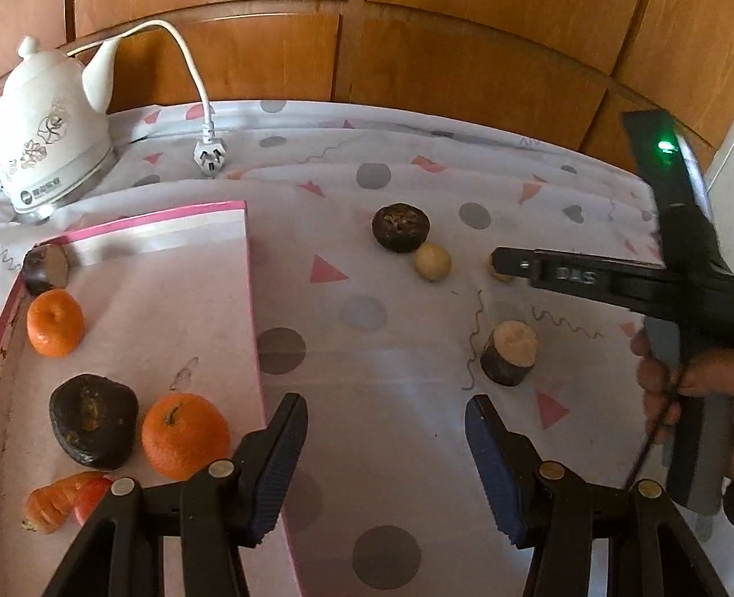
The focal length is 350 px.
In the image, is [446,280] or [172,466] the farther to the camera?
[446,280]

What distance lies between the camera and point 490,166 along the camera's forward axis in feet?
1.224

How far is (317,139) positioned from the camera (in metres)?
0.353

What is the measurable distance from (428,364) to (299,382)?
7.3 cm

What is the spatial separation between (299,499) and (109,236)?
0.708ft

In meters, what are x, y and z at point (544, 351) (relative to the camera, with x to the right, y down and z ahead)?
(0.122, 0.036, 0.217)

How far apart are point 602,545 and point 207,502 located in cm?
20.0

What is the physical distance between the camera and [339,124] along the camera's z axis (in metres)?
0.384

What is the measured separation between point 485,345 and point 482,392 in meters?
0.035

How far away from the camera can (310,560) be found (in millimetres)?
118

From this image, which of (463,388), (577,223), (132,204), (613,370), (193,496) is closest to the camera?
(193,496)

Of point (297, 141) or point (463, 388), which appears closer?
point (463, 388)

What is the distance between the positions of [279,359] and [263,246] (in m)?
0.090

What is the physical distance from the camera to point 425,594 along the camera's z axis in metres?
0.112

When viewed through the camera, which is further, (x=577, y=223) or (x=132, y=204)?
(x=577, y=223)

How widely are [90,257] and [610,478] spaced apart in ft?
1.263

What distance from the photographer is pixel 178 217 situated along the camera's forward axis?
0.212 m

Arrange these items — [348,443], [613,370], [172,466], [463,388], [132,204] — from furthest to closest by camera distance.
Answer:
1. [132,204]
2. [613,370]
3. [463,388]
4. [348,443]
5. [172,466]

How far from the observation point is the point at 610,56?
0.318m

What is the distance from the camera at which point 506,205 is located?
0.321 metres

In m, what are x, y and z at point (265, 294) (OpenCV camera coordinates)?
(-0.062, -0.003, 0.208)

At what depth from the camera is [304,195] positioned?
27.3cm

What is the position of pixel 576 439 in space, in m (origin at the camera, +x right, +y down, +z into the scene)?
(0.126, 0.085, 0.172)
